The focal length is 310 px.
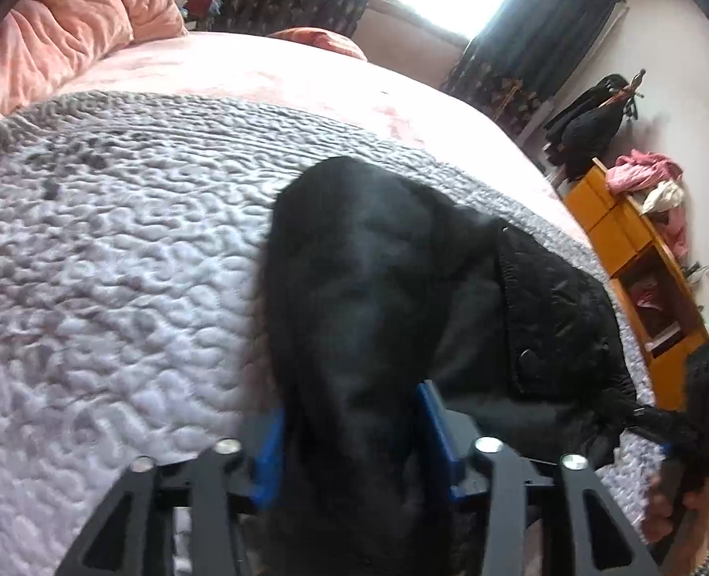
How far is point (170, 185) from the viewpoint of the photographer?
23.1cm

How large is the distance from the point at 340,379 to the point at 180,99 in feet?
1.535

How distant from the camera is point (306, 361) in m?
0.116

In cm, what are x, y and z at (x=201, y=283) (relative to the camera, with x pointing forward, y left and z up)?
(19.1, 10.5, 0.5)

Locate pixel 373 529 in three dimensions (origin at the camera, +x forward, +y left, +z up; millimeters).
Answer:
(74, -6, -76)

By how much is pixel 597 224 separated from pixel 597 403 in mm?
2040

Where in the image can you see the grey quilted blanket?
[110, 250]

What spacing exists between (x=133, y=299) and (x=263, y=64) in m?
0.679

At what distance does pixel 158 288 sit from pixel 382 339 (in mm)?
155

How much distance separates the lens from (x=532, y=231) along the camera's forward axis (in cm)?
47.0

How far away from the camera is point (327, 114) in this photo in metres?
0.443

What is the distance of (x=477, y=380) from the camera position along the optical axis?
0.140 meters

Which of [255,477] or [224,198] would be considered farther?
[224,198]

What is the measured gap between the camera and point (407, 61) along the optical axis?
7.028 ft

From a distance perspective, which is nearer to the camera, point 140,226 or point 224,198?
point 140,226

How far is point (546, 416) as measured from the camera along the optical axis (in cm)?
14.4

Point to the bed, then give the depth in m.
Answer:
(258, 72), 0.508 m

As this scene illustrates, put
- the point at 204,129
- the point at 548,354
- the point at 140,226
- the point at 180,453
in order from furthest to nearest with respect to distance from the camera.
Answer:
the point at 204,129, the point at 140,226, the point at 548,354, the point at 180,453

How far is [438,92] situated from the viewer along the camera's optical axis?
3.413 ft
